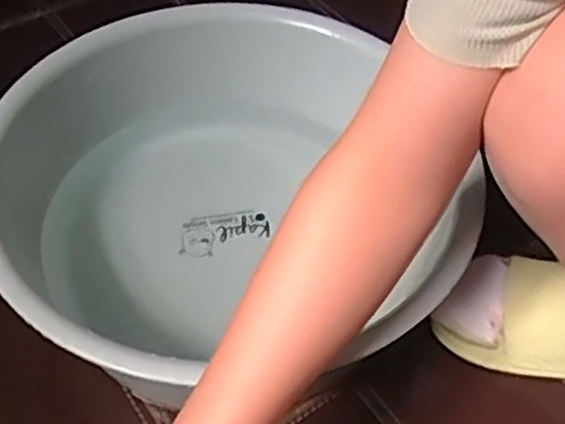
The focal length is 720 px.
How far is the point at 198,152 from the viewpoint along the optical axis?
710 millimetres

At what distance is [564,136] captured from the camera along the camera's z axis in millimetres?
291

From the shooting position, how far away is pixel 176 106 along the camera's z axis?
2.260 ft

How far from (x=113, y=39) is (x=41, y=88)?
0.275ft

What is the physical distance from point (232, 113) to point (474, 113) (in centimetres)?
39.0

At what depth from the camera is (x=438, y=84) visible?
33.9 cm

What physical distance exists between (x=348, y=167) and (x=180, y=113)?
349mm

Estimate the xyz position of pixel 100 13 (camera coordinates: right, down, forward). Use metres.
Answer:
(-0.238, -0.260, 0.928)

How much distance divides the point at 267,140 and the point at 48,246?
0.233 m

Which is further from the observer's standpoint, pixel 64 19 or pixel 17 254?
pixel 64 19

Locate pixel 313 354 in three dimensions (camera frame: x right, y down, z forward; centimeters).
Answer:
(1.6, 7.4, 37.7)

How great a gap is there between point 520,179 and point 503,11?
8.1 cm

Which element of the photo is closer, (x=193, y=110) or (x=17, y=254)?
(x=17, y=254)

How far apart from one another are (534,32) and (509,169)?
0.070m

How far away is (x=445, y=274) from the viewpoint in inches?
19.87

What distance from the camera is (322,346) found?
37.8 centimetres

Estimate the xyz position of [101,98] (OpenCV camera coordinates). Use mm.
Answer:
(-166, -105, 654)

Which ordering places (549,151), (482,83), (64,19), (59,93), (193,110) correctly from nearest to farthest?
(549,151), (482,83), (59,93), (193,110), (64,19)

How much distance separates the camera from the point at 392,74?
370 mm

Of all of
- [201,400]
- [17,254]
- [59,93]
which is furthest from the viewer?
[59,93]

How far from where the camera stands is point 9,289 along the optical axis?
1.549ft

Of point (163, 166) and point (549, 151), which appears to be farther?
point (163, 166)

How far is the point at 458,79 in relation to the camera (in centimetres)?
33.1
